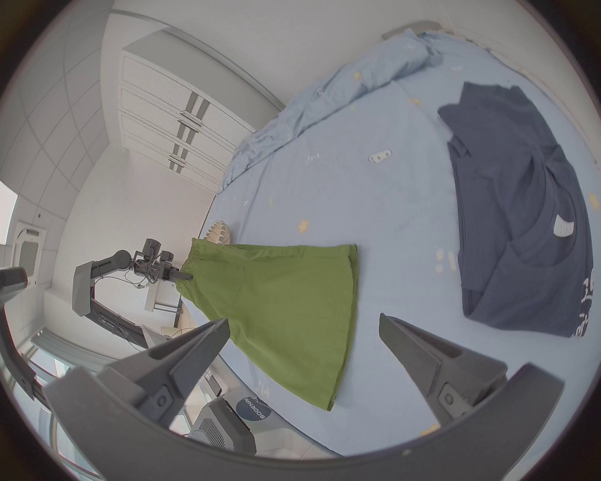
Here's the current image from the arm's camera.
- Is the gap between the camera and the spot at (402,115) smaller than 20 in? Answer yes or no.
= Yes.
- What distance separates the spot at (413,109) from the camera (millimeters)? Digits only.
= 268
